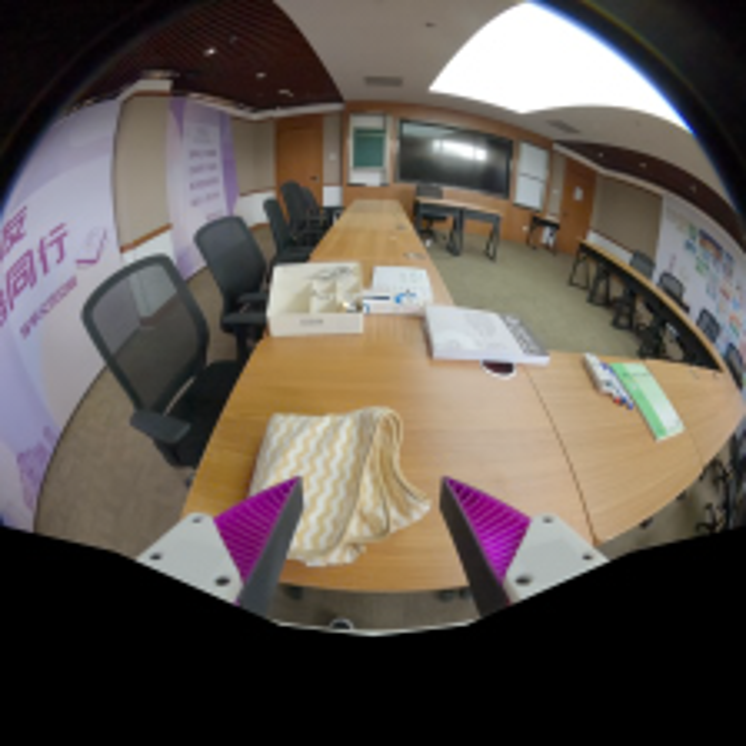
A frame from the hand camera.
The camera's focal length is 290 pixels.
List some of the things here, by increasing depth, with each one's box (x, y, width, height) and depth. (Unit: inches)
- yellow striped cloth: [250, 406, 180, 160]; 12.1 in
- thick white book: [426, 303, 124, 63]; 25.2 in
- white storage box: [266, 263, 97, 73]; 26.7 in
- black office chair: [80, 256, 163, 214]; 28.3 in
- black office chair: [193, 216, 73, 144]; 48.0 in
- black office chair: [263, 200, 50, 76]; 66.4 in
- black office chair: [280, 180, 46, 66]; 88.2 in
- black office chair: [300, 186, 43, 44]; 90.7 in
- wooden door: [276, 117, 47, 86]; 157.3 in
- black office chair: [416, 183, 30, 57]; 158.4 in
- wooden door: [556, 160, 40, 93]; 160.7 in
- large black television: [400, 120, 113, 80]; 163.4 in

